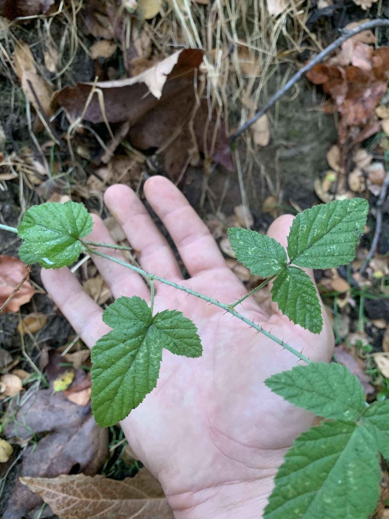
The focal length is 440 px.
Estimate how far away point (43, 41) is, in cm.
41.5
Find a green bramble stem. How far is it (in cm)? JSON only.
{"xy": [204, 298], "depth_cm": 30.0}
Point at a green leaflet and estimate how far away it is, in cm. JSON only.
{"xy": [134, 355], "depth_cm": 28.9}
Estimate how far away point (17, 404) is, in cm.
42.1
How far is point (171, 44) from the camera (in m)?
0.43
